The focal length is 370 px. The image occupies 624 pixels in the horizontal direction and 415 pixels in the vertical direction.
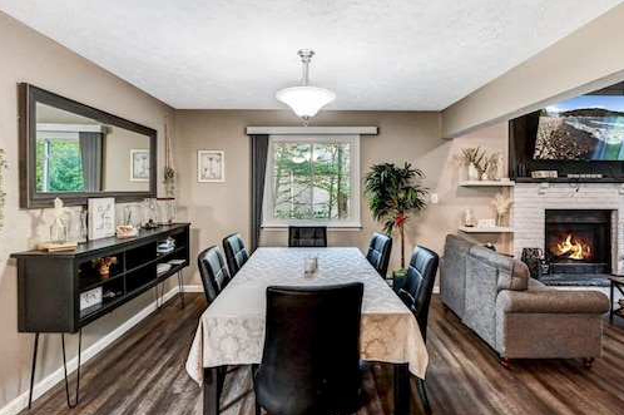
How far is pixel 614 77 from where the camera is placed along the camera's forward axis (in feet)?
6.78

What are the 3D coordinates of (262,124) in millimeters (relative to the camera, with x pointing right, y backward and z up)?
(-676, -4969, 1146)

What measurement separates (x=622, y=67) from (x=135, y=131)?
4.02 meters

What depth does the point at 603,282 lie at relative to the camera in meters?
4.83

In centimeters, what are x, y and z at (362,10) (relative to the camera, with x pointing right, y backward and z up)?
(30, -205, 114)

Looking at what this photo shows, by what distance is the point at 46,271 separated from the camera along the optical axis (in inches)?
92.8

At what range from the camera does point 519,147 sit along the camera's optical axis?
4961 mm

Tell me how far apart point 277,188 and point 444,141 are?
2410mm

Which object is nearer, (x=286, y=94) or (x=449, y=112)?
(x=286, y=94)

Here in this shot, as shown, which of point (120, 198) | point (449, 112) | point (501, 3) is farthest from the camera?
point (449, 112)

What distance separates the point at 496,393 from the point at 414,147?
10.4 feet

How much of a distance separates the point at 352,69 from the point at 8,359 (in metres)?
3.21

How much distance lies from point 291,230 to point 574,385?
114 inches

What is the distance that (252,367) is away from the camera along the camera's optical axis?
7.99 ft

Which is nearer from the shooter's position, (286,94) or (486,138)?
(286,94)

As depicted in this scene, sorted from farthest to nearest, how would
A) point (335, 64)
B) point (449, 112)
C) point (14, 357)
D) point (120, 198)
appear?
point (449, 112)
point (120, 198)
point (335, 64)
point (14, 357)

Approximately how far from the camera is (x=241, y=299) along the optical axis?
2218 mm

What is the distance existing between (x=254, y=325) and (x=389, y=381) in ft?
4.59

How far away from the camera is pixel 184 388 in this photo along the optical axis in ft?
8.91

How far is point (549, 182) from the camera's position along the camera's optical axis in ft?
16.2

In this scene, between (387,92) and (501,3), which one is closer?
(501,3)

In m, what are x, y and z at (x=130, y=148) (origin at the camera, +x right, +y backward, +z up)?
(-1.87, -3.78, 0.62)

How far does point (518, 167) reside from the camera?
4949 mm
